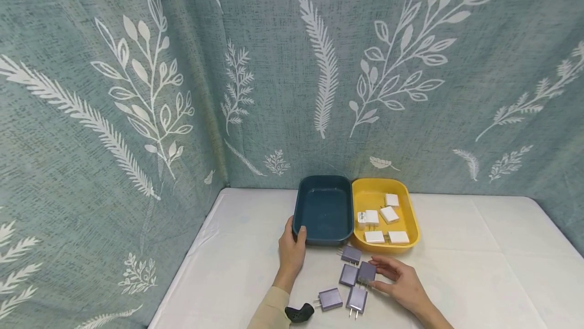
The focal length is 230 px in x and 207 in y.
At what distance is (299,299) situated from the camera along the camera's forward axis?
1.701 ft

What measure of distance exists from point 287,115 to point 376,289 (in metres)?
0.484

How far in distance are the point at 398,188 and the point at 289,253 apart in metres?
0.390

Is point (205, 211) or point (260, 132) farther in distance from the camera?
point (205, 211)

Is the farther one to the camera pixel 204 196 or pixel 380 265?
pixel 204 196

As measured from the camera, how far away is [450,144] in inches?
21.45

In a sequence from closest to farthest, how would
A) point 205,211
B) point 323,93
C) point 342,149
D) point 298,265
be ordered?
point 323,93 < point 298,265 < point 342,149 < point 205,211

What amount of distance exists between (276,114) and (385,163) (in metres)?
0.349

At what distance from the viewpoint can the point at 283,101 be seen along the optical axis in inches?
19.13

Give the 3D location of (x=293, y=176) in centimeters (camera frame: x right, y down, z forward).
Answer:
(-2.7, 4.4, 72.4)

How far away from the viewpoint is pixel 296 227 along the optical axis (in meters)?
0.598

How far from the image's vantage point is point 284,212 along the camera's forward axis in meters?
0.717

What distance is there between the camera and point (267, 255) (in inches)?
23.91

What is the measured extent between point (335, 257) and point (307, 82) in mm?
474

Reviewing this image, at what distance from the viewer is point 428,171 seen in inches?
24.96

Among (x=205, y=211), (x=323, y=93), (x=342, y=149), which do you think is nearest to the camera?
(x=323, y=93)

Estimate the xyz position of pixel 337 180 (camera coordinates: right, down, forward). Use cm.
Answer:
(12.0, 6.4, 76.2)

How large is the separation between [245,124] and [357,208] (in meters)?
0.420

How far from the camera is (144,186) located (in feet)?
1.376

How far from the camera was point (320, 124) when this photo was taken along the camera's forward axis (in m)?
0.533

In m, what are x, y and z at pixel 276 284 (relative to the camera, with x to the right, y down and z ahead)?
(-0.058, 0.298, 0.503)

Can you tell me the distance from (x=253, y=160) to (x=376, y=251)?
0.428 meters

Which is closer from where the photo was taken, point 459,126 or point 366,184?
point 459,126
